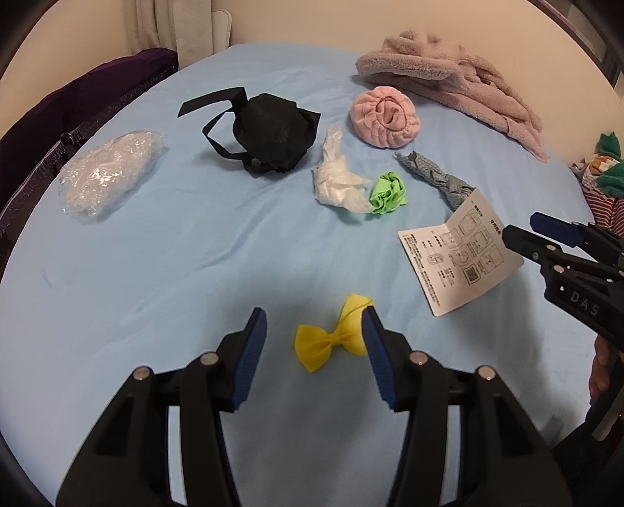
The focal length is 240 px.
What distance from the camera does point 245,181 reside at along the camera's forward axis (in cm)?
23.2

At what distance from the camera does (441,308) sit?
0.183 meters

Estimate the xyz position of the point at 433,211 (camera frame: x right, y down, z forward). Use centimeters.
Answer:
(12.9, -4.5, 23.5)

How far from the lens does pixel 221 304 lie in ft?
0.569

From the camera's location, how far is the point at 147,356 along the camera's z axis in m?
0.145

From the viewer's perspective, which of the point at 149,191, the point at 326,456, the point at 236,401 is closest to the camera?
the point at 236,401

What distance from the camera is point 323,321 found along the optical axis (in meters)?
0.174

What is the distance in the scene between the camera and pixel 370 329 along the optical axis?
0.336 feet

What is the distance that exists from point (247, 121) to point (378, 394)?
242 millimetres

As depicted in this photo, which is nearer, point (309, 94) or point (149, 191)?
point (149, 191)

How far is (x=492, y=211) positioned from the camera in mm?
174

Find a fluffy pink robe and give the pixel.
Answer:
(460, 78)

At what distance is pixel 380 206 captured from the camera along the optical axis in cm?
20.6

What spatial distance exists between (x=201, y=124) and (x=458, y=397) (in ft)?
1.277

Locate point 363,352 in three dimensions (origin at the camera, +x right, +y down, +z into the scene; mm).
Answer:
(36, 72, 161)

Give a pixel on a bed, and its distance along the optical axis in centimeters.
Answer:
(194, 242), 19.6 centimeters

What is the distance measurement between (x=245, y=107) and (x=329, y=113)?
177mm

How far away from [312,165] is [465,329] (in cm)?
22.7
